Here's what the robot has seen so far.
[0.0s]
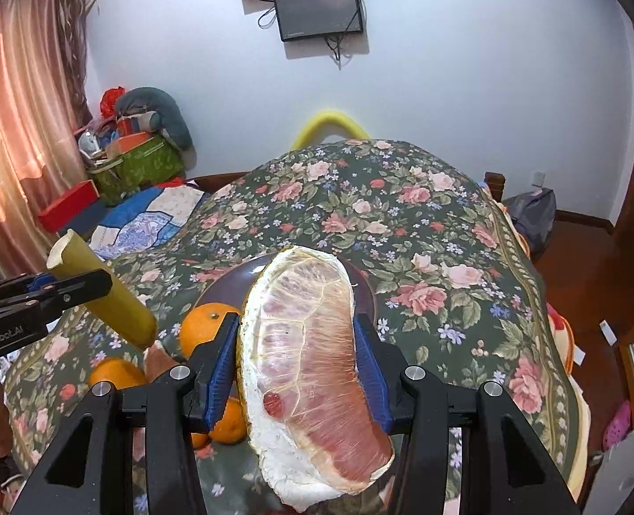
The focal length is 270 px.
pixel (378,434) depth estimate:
8.0 cm
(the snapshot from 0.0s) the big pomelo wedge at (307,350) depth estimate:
9.3 cm
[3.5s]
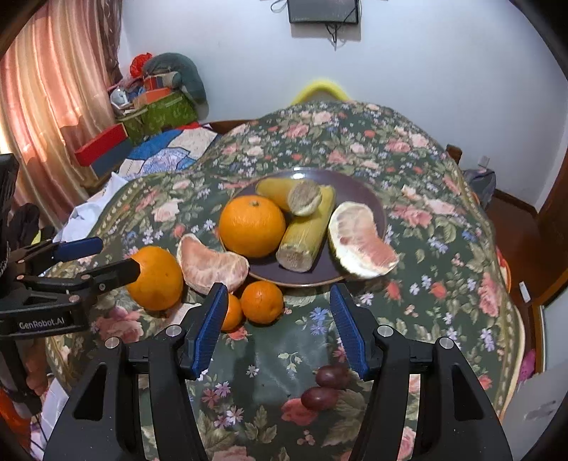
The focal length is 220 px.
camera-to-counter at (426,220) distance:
24.0 cm
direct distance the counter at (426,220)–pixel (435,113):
131.4 cm
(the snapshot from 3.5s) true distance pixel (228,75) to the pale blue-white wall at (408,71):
118.8 cm
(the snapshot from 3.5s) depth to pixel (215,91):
133.9 cm
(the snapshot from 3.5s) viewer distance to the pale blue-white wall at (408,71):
84.5 cm
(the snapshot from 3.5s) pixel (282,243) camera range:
20.4 cm
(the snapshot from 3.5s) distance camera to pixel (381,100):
106.3 cm
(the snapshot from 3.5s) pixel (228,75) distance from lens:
121.8 cm
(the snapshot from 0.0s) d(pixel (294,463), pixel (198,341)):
15.9 cm
